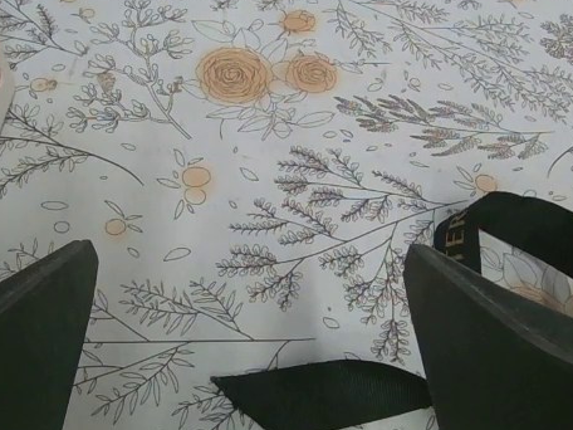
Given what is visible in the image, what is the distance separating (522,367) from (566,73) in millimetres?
272

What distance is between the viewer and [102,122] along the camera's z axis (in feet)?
0.822

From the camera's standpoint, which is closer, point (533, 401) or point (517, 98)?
point (533, 401)

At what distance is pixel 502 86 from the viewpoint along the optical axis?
297mm

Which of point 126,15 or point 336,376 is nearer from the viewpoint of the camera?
point 336,376

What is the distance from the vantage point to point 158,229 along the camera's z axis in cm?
22.9

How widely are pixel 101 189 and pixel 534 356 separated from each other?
194mm

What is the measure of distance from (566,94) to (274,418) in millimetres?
234

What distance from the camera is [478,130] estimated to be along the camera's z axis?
0.279m

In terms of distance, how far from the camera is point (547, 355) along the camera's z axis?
0.263 ft

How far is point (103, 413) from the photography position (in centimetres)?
19.2

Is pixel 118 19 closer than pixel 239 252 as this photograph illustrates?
No

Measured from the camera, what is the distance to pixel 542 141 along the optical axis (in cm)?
28.1

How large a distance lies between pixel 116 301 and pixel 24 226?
0.052m

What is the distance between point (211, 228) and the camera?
232mm

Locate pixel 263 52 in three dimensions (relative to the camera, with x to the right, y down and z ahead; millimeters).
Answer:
(-13, -88, 286)

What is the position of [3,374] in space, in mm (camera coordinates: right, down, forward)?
(-50, 28, 94)
